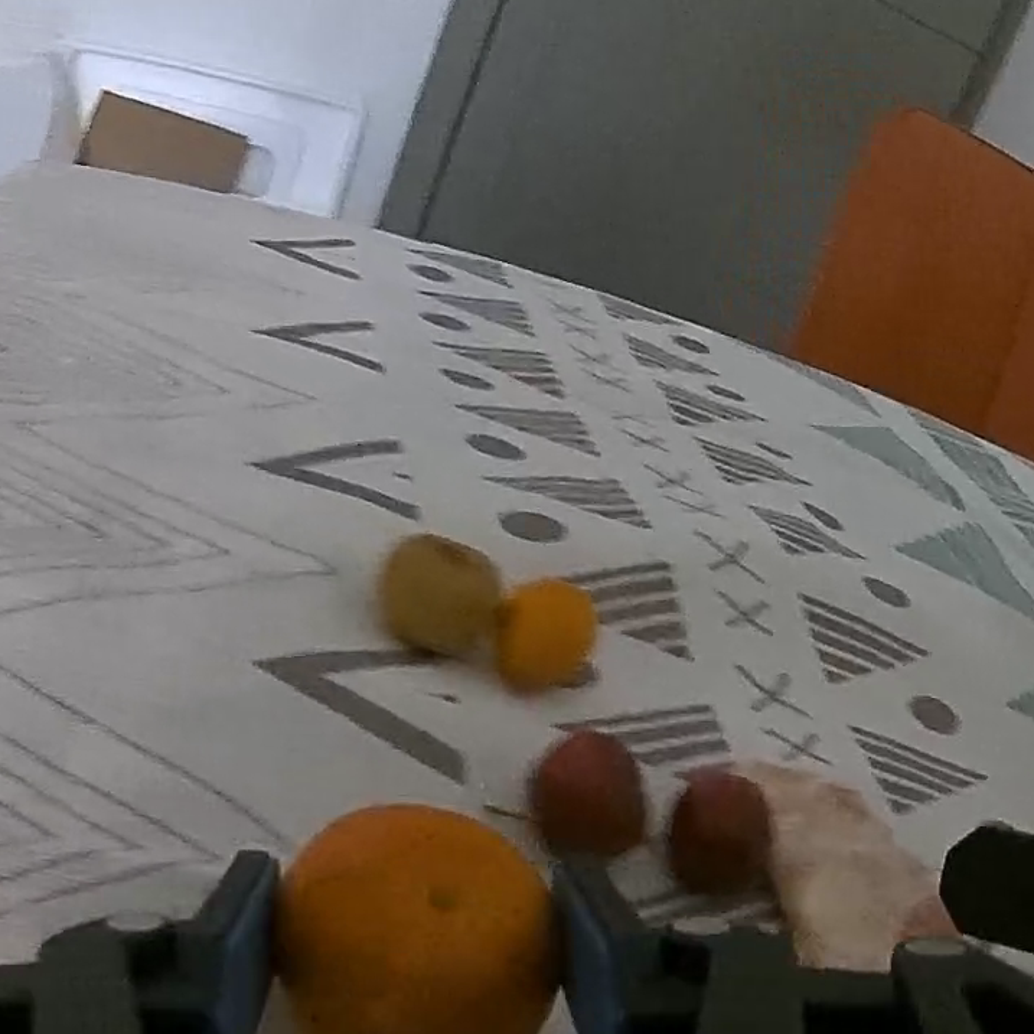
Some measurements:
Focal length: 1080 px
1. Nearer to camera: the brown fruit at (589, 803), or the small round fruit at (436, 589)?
the brown fruit
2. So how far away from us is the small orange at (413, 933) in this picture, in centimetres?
12.9 centimetres
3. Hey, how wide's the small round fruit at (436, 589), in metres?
0.028 metres
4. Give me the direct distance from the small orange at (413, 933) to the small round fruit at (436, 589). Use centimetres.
11.7 centimetres
